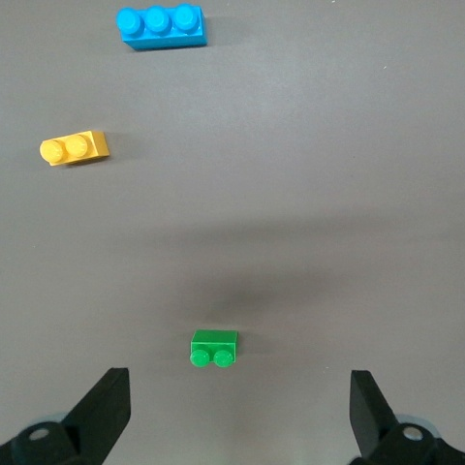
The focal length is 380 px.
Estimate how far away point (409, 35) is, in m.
0.47
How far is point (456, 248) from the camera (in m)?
0.54
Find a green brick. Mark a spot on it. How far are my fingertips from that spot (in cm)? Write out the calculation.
Where the fingertips would meet: pixel (242, 378), depth ≈ 16.4 cm
Green brick: pixel (215, 347), depth ≈ 53.3 cm
Forward = object depth - fingertip depth = 53.3 - 16.4 = 36.9 cm
Right of the fingertips ≈ -6.1 cm
Down from the fingertips ≈ 9.5 cm
Distance = √(forward² + right² + down²) = √(36.9² + (-6.1)² + 9.5²) = 38.6 cm
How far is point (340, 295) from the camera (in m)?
0.56
